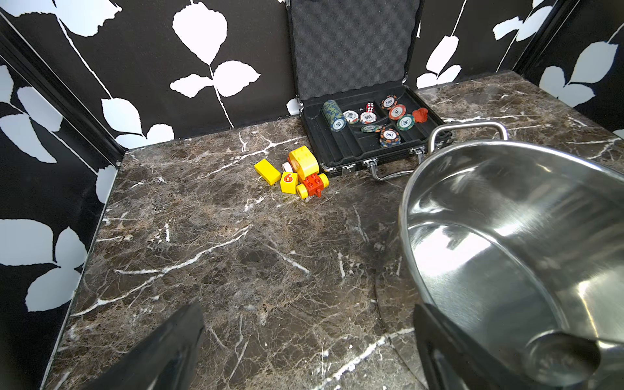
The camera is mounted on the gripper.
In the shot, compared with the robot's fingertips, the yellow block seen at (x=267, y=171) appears higher.
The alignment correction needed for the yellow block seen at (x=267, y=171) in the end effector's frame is 8.2 cm left and 8.8 cm down.
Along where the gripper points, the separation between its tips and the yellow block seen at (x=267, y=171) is 36.3 cm.
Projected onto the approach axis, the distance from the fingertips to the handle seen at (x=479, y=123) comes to 21.7 cm.
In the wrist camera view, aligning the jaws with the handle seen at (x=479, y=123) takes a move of 21.8 cm right and 3.2 cm up.
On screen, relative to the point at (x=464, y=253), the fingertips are lower.
